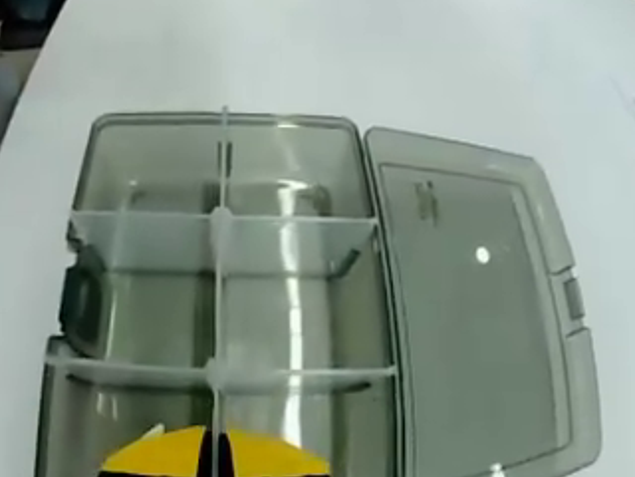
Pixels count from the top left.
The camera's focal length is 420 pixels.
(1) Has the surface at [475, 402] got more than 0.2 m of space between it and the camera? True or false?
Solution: false
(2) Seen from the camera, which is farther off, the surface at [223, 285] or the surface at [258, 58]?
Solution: The surface at [258, 58] is farther.
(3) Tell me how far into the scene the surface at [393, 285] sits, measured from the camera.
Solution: 0.153 m.
